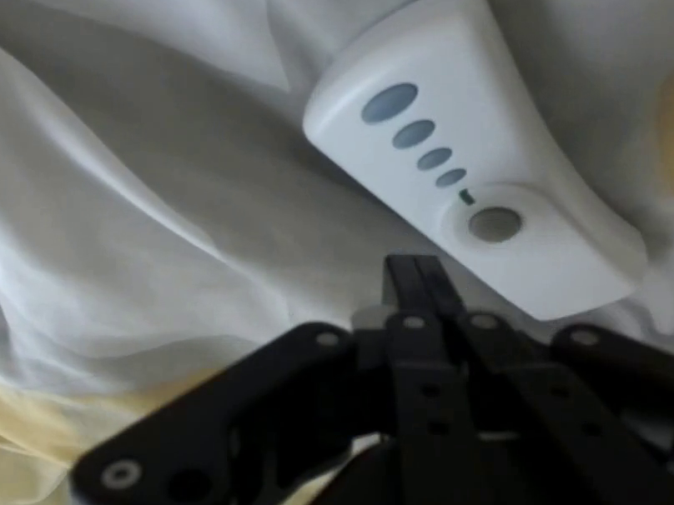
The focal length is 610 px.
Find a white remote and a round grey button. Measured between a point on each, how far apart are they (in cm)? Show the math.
White remote: pixel (515, 148), depth ~ 17.1 cm
Round grey button: pixel (496, 223), depth ~ 18.7 cm
Offset in the image plane ~ 2.1 cm
Depth offset = 18.7 - 17.1 = 1.6 cm
Total distance = sqrt(offset in the image plane**2 + depth offset**2) = sqrt(2.1**2 + 1.6**2) = 2.6 cm
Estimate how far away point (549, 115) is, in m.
0.19
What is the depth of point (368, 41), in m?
0.17
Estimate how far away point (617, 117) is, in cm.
18.3
